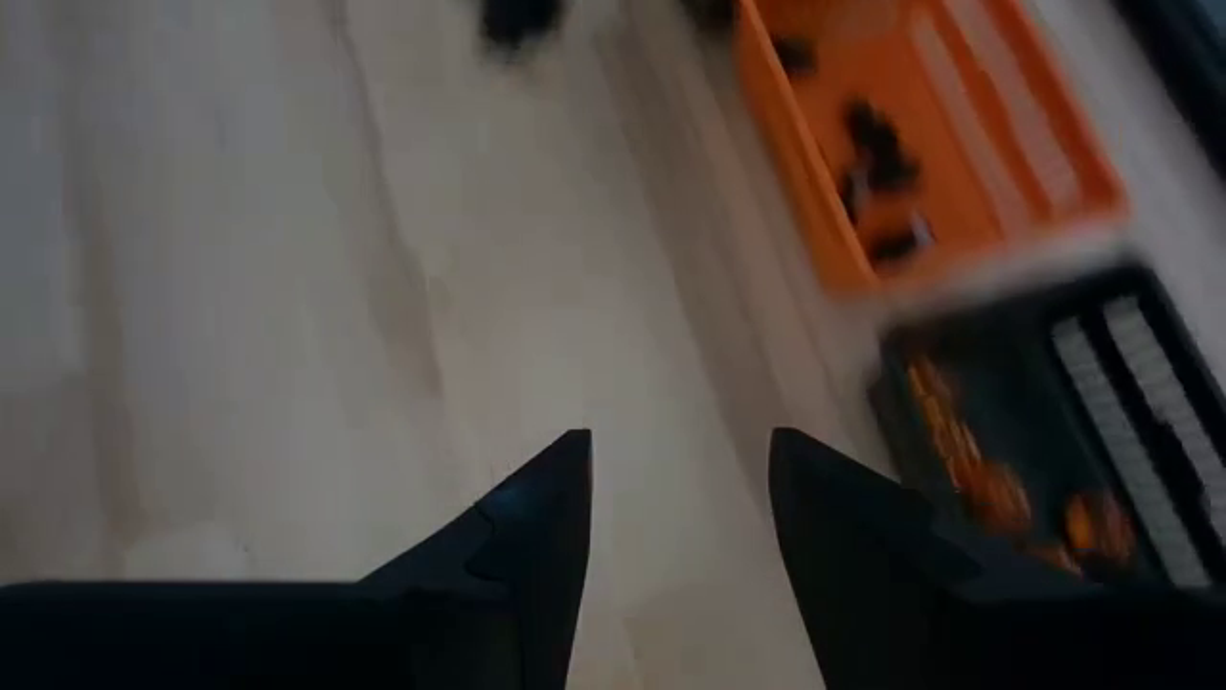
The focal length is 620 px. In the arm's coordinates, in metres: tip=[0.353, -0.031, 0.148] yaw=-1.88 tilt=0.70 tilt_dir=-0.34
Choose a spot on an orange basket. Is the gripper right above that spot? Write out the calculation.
Orange basket: pixel (943, 60)
Where the gripper would land: (632, 519)
Gap right in the image ≈ 0.147 m
Gap up in the image ≈ 0.208 m
Image right, in the arm's axes = (cos(yaw), sin(yaw)) = (cos(-1.88), sin(-1.88)) = (-0.304, -0.953)
Image up, in the arm's axes = (-sin(yaw), cos(yaw)) = (0.953, -0.304)
Move = gap right × image right + gap up × image up = 0.147 × (-0.304, -0.953) + 0.208 × (0.953, -0.304) = (0.154, -0.203) m
Goal = tip + move = (0.353, -0.031) + (0.154, -0.203) = (0.507, -0.234) m
Distance to move = √(0.154² + (-0.203)²) = 0.255 m
Lined up (within 0.02 m)? 0.255 ≥ 0.02, so no
